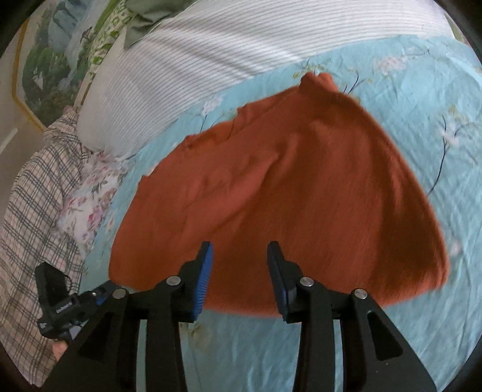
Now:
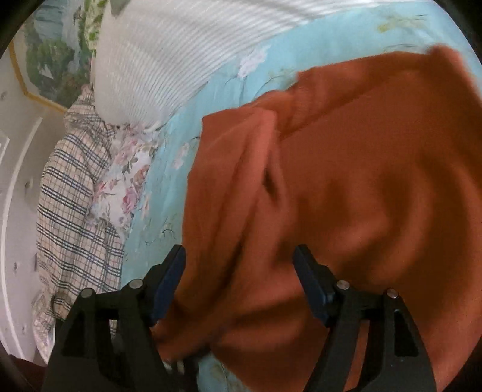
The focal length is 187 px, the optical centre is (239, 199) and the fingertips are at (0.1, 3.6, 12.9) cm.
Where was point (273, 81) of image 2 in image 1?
[224, 116]
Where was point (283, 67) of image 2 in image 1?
[231, 107]
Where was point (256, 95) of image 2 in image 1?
[212, 125]
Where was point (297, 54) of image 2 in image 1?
[241, 98]
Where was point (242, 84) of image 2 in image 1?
[203, 120]
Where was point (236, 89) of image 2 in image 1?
[199, 123]
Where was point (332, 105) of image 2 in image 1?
[254, 122]
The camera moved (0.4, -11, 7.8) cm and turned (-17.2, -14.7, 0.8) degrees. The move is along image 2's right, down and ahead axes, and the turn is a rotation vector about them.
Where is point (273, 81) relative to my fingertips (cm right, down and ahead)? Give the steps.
Same point in image 1: (224, 116)
Lens distortion: too large to triangulate
Depth by eye ≈ 20.6 cm
Right of the camera ≈ 4.4 cm
Down from the camera ≈ -15.3 cm
From the fingertips = (right, down, depth) − fingertips = (4.4, -15.3, 20.6) − (0.1, 3.6, 12.9) = (4.3, -18.9, 7.7) cm
Is that point where the fingertips would close? no
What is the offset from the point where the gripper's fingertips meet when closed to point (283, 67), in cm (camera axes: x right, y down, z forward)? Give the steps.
Same point in image 1: (231, 107)
Lens distortion: too large to triangulate
Depth by eye ≈ 19.7 cm
Right of the camera ≈ 5.7 cm
Down from the camera ≈ -17.3 cm
From the fingertips = (right, down, depth) − fingertips = (5.7, -17.3, 19.7) − (0.1, 3.6, 12.9) = (5.6, -20.9, 6.8) cm
Is that point where the fingertips would close? no
